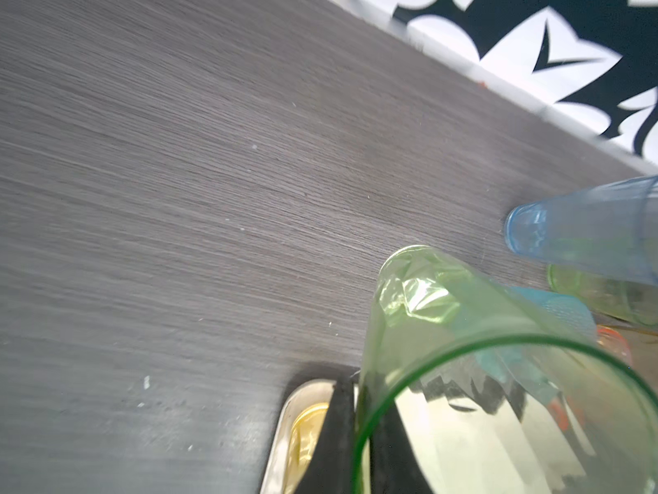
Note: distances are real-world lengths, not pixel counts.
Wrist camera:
What's the spatial distance between point column 44, row 411 and point column 485, row 202? Tell me briefly.
Answer: About 44.5 centimetres apart.
Estimate how far from the lens point column 594, row 36 is. Answer in a sentence.
Answer: It's about 23.7 centimetres away.
Would you say point column 44, row 411 sits under 40 centimetres away from the camera?
Answer: yes
Which one's further back, point column 485, row 202 or point column 257, row 262? Answer in a sentence.
Answer: Point column 485, row 202 is further.
What's the 3D distance point column 594, row 36 to point column 562, row 157? Tell me briefly.
Answer: Straight line: 12.9 centimetres.
Range to point column 562, row 157? Tell me briefly.
Answer: Roughly 32.4 centimetres from the viewpoint.
